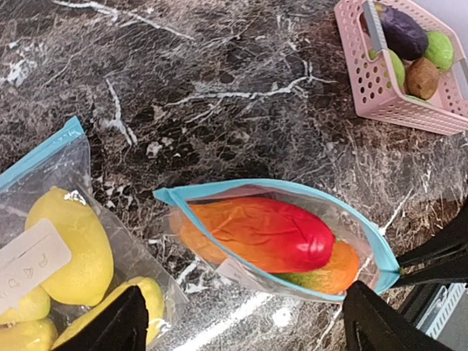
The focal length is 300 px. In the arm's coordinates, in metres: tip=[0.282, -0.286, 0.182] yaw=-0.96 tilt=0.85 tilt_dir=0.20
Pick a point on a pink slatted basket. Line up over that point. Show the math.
Pink slatted basket: pixel (450, 114)
Going straight down, the gripper lands at: (164, 265)
Offset right in the image ≈ 0.358 m
Offset up in the image ≈ 0.172 m
Image right, in the arm's axes = (cos(yaw), sin(yaw)) = (cos(-0.96), sin(-0.96)) = (0.574, -0.819)
Image up, in the arm's axes = (-sin(yaw), cos(yaw)) = (0.819, 0.574)
Move = offset right × image right + offset up × image up = 0.358 × (0.574, -0.819) + 0.172 × (0.819, 0.574) = (0.346, -0.194) m
New position = tip + move = (0.282, -0.286) + (0.346, -0.194) = (0.628, -0.480) m
Distance to move = √(0.346² + (-0.194)²) = 0.397 m
Lined up already (within 0.02 m)? 0.397 ≥ 0.02, so no
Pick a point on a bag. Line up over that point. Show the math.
Bag: pixel (278, 237)
Going straight down, the gripper lands at: (164, 265)
Offset right in the image ≈ 0.048 m
Offset up in the image ≈ 0.024 m
Image right, in the arm's axes = (cos(yaw), sin(yaw)) = (cos(-0.96), sin(-0.96)) = (0.574, -0.819)
Image up, in the arm's axes = (-sin(yaw), cos(yaw)) = (0.819, 0.574)
Move = offset right × image right + offset up × image up = 0.048 × (0.574, -0.819) + 0.024 × (0.819, 0.574) = (0.047, -0.026) m
New position = tip + move = (0.282, -0.286) + (0.047, -0.026) = (0.329, -0.312) m
Distance to move = √(0.047² + (-0.026)²) = 0.054 m
Lined up already (within 0.02 m)? 0.054 ≥ 0.02, so no
